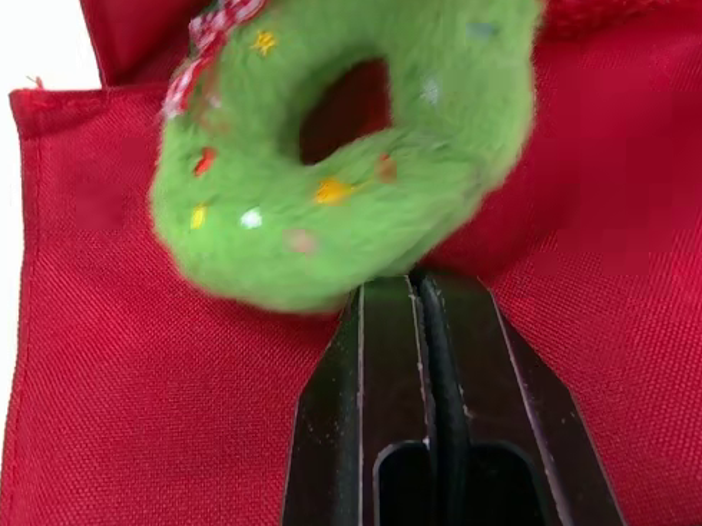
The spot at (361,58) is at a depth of 0.099 m.
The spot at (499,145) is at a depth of 0.085 m.
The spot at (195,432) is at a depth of 0.093 m.
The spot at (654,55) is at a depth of 0.121 m.
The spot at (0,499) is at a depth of 0.087 m.
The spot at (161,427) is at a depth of 0.093 m.
